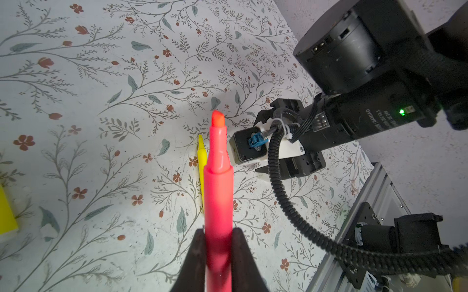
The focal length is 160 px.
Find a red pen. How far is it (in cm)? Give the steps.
Pixel: (218, 171)
Opposite edges: (204, 201), (232, 201)
Size in pixels = 232 - 204 = 28 px
Actual size: about 1.4 cm
Depth = focal length * actual size / size in pixels = 160 * 1.4 / 28 = 8.0 cm
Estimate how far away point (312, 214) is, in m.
0.348
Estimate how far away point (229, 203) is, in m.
0.081
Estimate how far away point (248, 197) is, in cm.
29.1
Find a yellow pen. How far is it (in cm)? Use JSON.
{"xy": [202, 152], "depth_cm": 26.7}
